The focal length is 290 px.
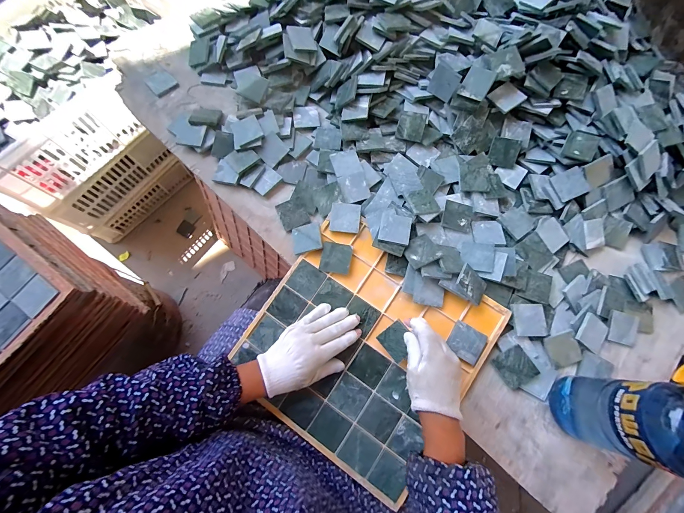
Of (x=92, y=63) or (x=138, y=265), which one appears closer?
(x=92, y=63)

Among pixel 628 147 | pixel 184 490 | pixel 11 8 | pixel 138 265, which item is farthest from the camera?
pixel 138 265

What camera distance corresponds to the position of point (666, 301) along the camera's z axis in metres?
0.487

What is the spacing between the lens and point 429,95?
546 mm

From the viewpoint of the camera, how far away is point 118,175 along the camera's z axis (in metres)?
0.739

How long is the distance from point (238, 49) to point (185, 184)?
558 mm

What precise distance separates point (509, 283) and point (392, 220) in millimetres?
210

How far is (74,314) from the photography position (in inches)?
17.68

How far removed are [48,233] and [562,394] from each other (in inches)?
35.58

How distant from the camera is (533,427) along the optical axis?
1.392 feet

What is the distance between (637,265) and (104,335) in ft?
3.014

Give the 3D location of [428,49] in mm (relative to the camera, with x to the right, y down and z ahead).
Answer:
(161, -385, 541)

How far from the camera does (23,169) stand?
22.08 inches

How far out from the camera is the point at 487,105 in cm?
52.5

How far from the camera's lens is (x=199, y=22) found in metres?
0.559

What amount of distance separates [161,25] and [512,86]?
0.792 m

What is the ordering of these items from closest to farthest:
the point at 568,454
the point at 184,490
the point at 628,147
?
the point at 184,490
the point at 568,454
the point at 628,147

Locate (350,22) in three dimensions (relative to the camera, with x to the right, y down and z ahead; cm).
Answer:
(1.6, -40.9, 50.7)

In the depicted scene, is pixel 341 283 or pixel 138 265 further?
pixel 138 265

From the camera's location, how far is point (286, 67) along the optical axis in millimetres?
559

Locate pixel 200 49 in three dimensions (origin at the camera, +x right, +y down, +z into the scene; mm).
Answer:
(-274, -400, 563)

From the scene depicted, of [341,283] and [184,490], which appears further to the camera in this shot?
[341,283]

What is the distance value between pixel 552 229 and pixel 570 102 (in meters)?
0.234
